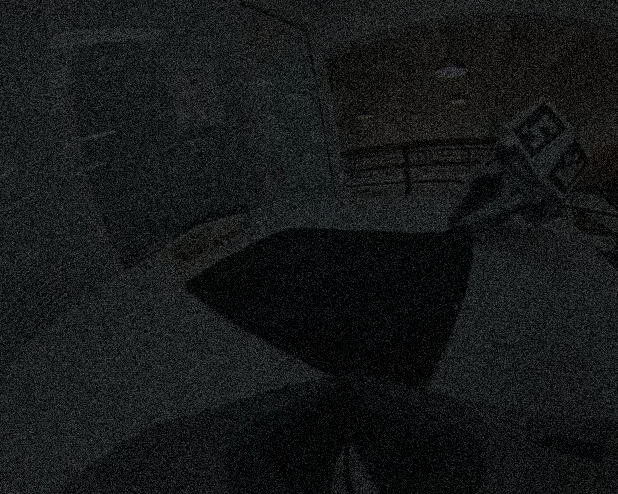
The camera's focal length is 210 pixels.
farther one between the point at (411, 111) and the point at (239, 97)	the point at (411, 111)
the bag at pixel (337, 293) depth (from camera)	0.2 metres
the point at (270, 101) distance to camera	1.7 metres
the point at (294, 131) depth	1.9 metres
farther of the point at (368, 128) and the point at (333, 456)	the point at (368, 128)
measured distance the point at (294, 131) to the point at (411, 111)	4.0 metres
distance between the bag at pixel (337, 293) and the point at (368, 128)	5.6 metres
